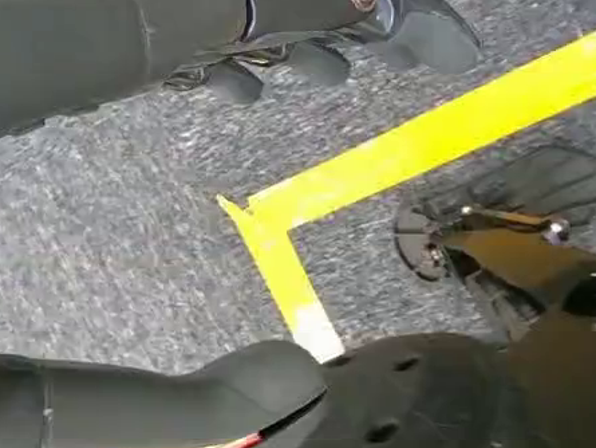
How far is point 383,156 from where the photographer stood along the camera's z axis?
2.207 ft

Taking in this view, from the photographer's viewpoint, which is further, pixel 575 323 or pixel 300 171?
pixel 300 171

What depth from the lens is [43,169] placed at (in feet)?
2.802

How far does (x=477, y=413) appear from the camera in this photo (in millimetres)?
137

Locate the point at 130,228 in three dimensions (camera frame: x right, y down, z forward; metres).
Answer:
(-0.237, 0.006, 0.834)

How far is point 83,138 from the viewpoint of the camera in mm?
817

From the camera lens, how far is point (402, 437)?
137mm

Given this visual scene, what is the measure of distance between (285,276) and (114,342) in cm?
32.0

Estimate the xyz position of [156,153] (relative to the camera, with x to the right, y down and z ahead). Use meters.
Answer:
(-0.190, -0.095, 0.783)

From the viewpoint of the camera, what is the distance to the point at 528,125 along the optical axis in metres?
0.604

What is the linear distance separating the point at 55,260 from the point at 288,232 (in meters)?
0.391

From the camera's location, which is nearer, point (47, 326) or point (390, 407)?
point (390, 407)

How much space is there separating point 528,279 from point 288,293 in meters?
0.457

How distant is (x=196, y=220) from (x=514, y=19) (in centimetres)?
47.1

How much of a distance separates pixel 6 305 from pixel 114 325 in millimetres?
205

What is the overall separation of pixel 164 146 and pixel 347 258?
0.286m

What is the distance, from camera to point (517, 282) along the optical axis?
1.150 feet

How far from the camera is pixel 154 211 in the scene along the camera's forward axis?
81.1 cm

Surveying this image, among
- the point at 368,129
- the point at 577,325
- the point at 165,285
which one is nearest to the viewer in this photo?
the point at 577,325

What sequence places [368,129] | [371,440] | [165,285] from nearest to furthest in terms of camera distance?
1. [371,440]
2. [368,129]
3. [165,285]

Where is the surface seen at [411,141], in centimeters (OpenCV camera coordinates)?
(13.2, -9.5, 65.5)

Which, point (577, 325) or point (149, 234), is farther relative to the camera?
point (149, 234)

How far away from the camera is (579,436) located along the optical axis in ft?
0.572
